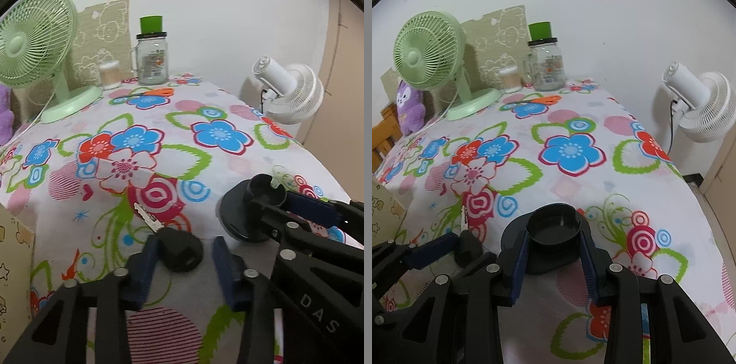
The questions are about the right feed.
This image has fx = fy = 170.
What distance is the raised cup at 548,262 from the camera at? Answer in mm. Answer in a sentence. -> The scene depth at the raised cup at 548,262 is 111 mm.
Range to point 614,174? Answer in mm. Tell me briefly. -> Point 614,174 appears at a camera distance of 177 mm.
Which is nearest the camera out of point 465,297 and point 549,79? Answer in a sentence. -> In the comparison between point 465,297 and point 549,79, the closer to the camera is point 465,297.
